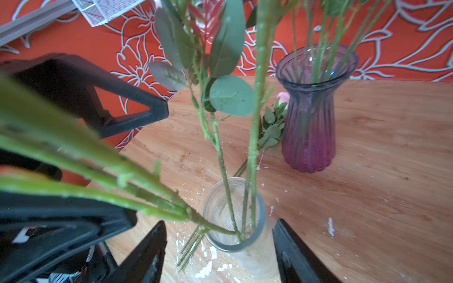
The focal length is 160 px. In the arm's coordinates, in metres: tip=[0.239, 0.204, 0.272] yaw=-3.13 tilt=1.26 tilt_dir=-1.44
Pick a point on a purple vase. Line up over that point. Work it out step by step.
Purple vase: at (309, 134)
Spot straight below the gripper: (245, 249)
Error right in the image ≈ 0.116 m
Error up in the image ≈ 0.170 m
Image right, in the arm's axes = (cos(yaw), sin(yaw)) = (cos(-3.13), sin(-3.13)) = (-1.000, -0.012)
Image up, in the arm's axes = (-sin(yaw), cos(yaw)) = (0.012, -1.000)
Move = error right × image right + error up × image up = 0.116 × (-1.000, -0.012) + 0.170 × (0.012, -1.000) = (-0.114, -0.171) m
Goal = tip + move = (0.239, 0.204) + (-0.114, -0.171) = (0.125, 0.033) m
Distance to move = √((-0.114)² + (-0.171)²) = 0.206 m
Lined up before moving (within 0.02 m)? 0.206 ≥ 0.02, so no
